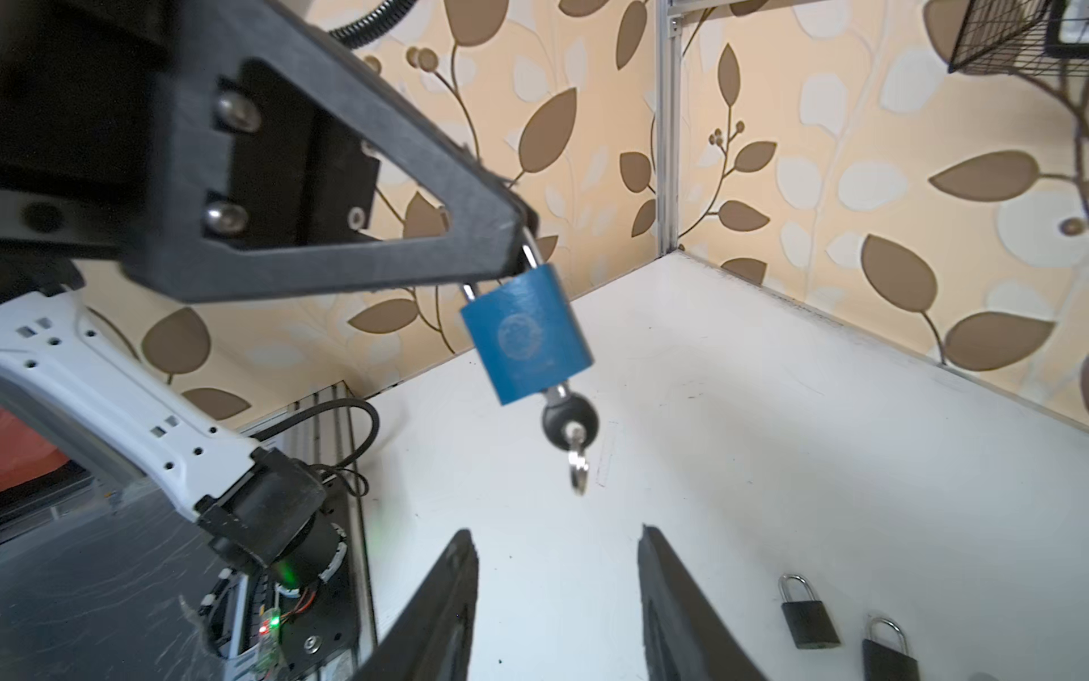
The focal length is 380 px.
gripper opening for the blue padlock = 0.024 meters.
direct distance the desk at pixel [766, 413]–the blue padlock at pixel [526, 333] = 0.490 meters.
the blue padlock camera distance = 0.086 meters.
